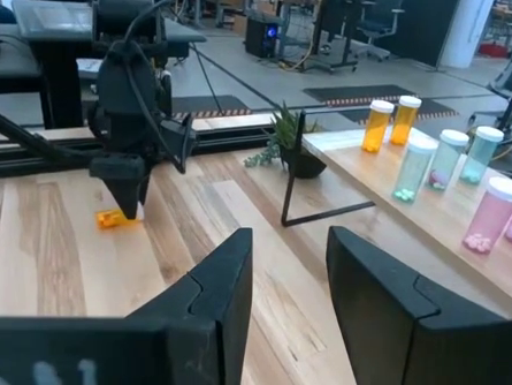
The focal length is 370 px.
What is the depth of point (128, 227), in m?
0.525
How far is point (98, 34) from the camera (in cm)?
43.5
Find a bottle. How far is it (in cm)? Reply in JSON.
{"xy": [382, 107], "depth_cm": 44.8}
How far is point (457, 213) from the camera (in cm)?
36.5
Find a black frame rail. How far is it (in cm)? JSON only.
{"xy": [288, 223], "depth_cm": 57.3}
